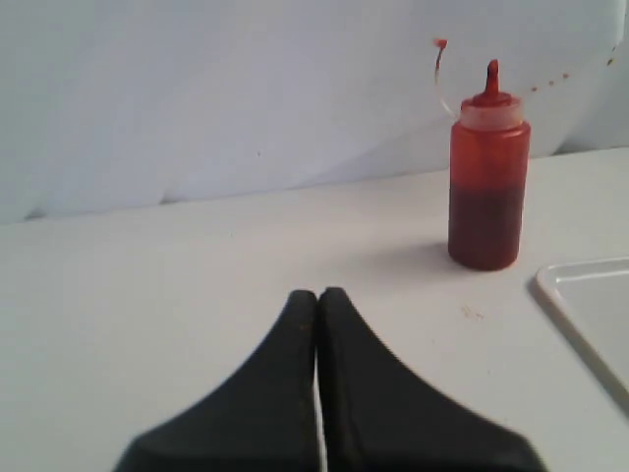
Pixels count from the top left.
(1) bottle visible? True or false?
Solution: true
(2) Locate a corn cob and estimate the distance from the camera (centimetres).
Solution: not in frame
